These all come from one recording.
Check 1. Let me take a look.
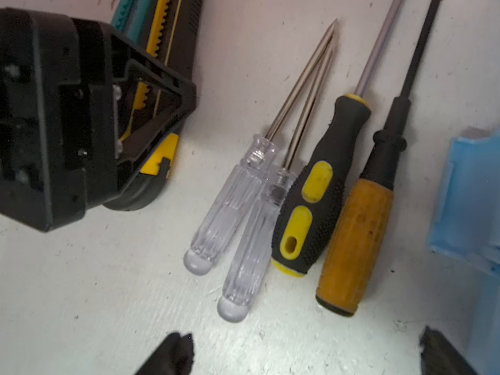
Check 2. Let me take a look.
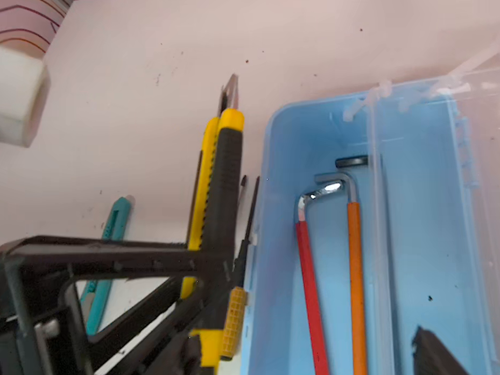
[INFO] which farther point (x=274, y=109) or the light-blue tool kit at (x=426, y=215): point (x=274, y=109)
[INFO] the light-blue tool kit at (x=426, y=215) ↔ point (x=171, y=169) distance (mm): 297
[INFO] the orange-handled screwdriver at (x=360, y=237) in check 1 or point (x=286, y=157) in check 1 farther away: point (x=286, y=157) in check 1
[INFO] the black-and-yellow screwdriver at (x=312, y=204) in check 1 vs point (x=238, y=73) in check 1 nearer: black-and-yellow screwdriver at (x=312, y=204) in check 1
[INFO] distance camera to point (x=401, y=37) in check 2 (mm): 370
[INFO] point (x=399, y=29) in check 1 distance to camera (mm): 173
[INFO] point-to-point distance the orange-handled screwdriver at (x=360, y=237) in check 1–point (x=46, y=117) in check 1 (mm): 123
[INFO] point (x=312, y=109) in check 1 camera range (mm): 187
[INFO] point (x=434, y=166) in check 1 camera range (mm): 163
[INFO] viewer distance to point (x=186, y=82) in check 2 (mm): 503
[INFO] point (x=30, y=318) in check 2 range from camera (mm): 126
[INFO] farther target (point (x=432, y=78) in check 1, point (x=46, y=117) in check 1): point (x=432, y=78) in check 1
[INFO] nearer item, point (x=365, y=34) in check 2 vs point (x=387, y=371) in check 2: point (x=387, y=371) in check 2
